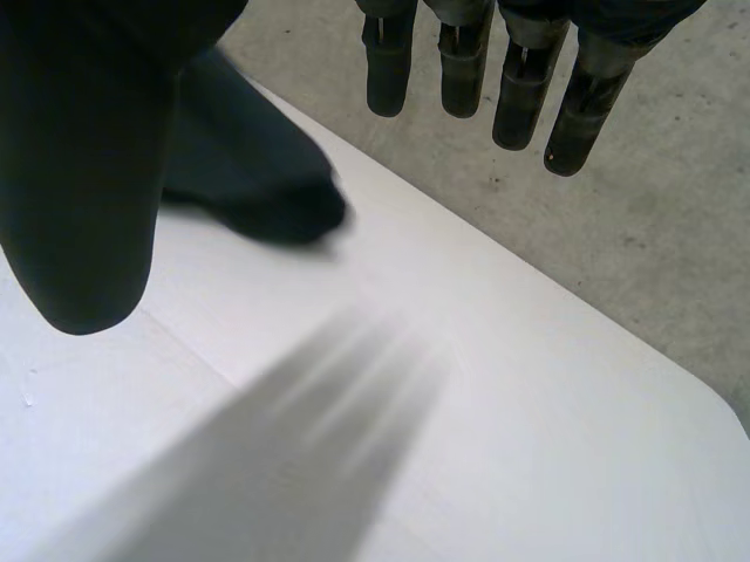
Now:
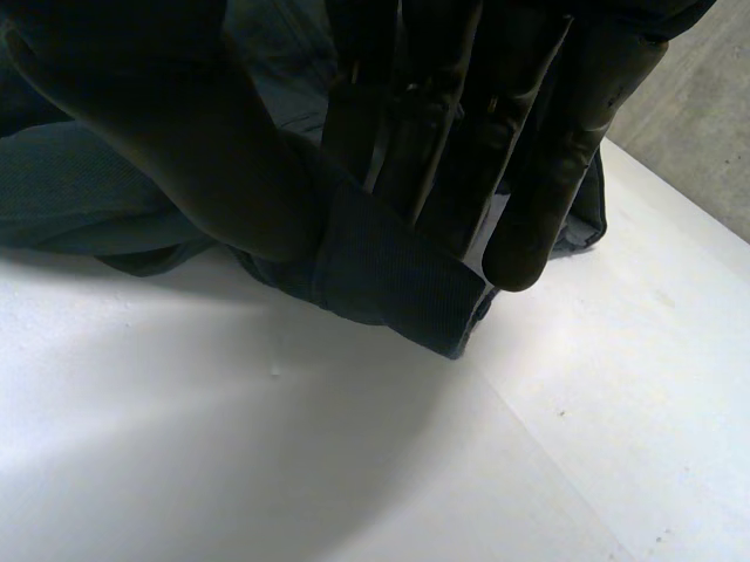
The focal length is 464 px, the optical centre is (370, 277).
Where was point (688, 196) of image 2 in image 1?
[415, 185]
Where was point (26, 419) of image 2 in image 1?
out of view
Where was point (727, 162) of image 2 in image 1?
[433, 156]
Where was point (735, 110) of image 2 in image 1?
[430, 118]
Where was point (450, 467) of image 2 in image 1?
[179, 432]
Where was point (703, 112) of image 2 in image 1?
[411, 120]
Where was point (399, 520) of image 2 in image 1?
[138, 473]
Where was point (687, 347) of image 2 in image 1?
[382, 309]
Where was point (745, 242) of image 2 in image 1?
[456, 215]
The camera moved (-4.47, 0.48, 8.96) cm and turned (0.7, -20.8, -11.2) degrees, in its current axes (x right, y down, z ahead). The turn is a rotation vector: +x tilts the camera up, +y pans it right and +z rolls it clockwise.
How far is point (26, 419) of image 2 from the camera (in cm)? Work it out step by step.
Match in image 1: out of view, so can't triangulate
Depth by eye ≈ 11.0 cm
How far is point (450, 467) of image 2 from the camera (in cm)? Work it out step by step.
Match in image 1: (179, 432)
Lens distortion: small
With the camera's turn undone = (179, 432) rotated by (-0.7, 20.8, 11.2) degrees = (332, 404)
Parallax in x = 332 - 450 = -118 px
Pixels from centre = 332 - 370 = -38 px
Depth = (focal length · move right - pixels from centre · move ahead) / parallax = (464 · (-4.47) - (-38) · 8.96) / (-118) = (-2074.08 - (-340.48)) / (-118) = -1733.6 / (-118) = 14.7 cm
